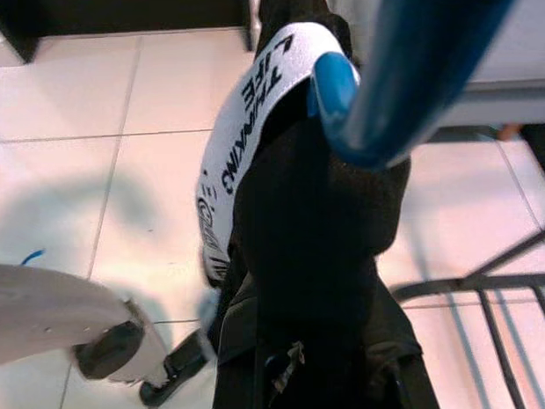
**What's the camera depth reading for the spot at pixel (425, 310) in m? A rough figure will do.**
0.73 metres.

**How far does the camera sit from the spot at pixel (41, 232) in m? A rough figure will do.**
The spot at pixel (41, 232) sits about 0.85 metres away.

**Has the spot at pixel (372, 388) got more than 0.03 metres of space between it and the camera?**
Yes.

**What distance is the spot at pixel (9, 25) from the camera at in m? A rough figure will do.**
Roughly 1.08 metres.

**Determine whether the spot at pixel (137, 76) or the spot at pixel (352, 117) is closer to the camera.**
That would be the spot at pixel (352, 117).

